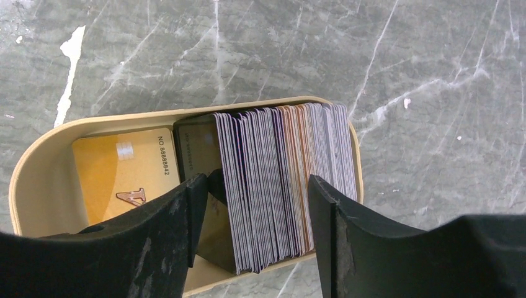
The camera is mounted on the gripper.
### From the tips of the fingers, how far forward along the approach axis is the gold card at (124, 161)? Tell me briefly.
Close to 22 millimetres.

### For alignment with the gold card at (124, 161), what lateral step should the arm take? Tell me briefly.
86 millimetres left or so.

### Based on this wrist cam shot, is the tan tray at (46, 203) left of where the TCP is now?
Yes

